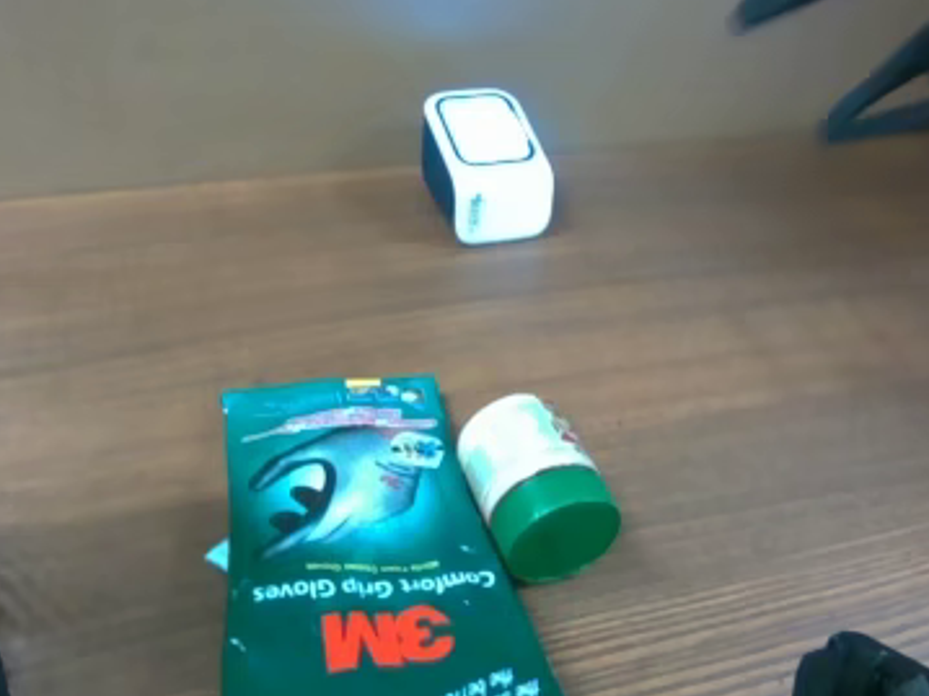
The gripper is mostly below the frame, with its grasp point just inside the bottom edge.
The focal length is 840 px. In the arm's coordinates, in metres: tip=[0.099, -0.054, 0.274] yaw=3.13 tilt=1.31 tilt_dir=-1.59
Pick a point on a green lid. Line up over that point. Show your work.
Green lid: pixel (555, 523)
Spot straight below the gripper: below the image
Offset right in the image ~ 0.081 m
Offset up in the image ~ 0.221 m
Image right, in the arm's axes = (cos(yaw), sin(yaw)) = (cos(3.13), sin(3.13)) = (-1.000, 0.012)
Image up, in the arm's axes = (-sin(yaw), cos(yaw)) = (-0.012, -1.000)
Move = offset right * image right + offset up * image up = 0.081 * (-1.000, 0.012) + 0.221 * (-0.012, -1.000) = (-0.084, -0.220) m
Goal = tip + move = (0.099, -0.054) + (-0.084, -0.220) = (0.015, -0.274) m
Length of the move = sqrt((-0.084)**2 + (-0.220)**2) = 0.235 m
Lined up before moving (within 0.02 m)? 0.235 >= 0.02, so no
